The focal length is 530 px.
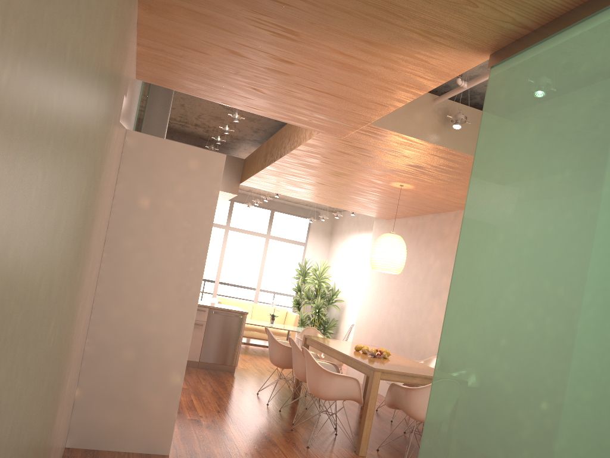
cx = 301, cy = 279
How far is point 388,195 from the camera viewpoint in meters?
6.88

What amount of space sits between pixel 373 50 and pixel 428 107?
6.41 feet

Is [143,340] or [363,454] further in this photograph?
[363,454]

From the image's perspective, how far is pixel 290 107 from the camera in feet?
11.9

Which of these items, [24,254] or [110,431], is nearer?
[24,254]

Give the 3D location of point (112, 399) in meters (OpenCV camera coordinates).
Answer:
(-1.35, 0.86, 3.76)

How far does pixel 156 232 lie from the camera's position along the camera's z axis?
12.5 feet

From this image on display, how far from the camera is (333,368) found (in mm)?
5342

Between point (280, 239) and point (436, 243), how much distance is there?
20.2ft

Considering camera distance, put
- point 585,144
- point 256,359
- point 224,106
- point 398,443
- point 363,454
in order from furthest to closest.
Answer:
1. point 256,359
2. point 224,106
3. point 398,443
4. point 363,454
5. point 585,144

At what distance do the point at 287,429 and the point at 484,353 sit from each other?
346 centimetres

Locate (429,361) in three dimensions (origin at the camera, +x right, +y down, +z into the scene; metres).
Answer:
(1.67, 1.06, 6.87)

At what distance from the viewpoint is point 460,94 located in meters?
4.78

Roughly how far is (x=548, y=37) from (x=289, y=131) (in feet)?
13.0

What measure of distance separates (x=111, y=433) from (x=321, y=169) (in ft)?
12.1

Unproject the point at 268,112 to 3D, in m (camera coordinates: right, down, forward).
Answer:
(-0.24, -1.22, 3.84)

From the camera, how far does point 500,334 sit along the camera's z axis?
2.01 m

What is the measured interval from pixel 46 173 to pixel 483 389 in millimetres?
1697

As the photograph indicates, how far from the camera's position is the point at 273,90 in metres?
3.37

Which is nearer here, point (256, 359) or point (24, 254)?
point (24, 254)

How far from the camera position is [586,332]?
5.40 feet

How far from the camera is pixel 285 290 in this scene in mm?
13117

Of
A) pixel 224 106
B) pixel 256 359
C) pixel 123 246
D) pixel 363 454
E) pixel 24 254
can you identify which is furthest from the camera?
pixel 256 359
